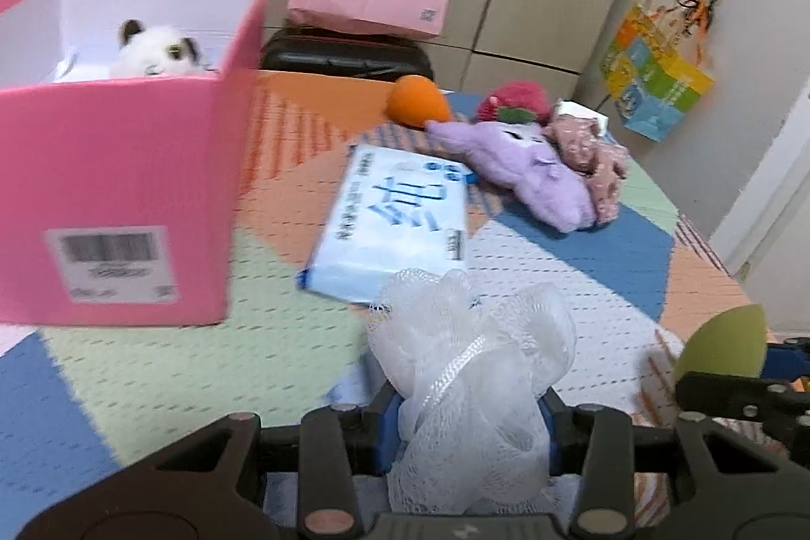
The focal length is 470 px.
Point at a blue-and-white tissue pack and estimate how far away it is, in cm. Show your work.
Pixel: (395, 218)
Endpoints: (328, 216), (467, 247)
Apparent size = √((467 - 328)² + (247 - 216)²) = 142 px
Actual size ≈ 7.2 cm
Depth = focal length · actual size / apparent size = 470 · 7.2 / 142 = 23.8 cm
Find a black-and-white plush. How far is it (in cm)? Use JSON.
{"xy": [152, 55], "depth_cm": 20.3}
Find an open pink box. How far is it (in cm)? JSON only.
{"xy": [102, 168], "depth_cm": 11.0}
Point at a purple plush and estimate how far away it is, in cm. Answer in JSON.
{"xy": [520, 171], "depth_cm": 29.5}
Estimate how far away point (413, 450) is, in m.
0.12
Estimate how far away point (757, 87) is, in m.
0.69
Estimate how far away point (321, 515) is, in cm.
6.1
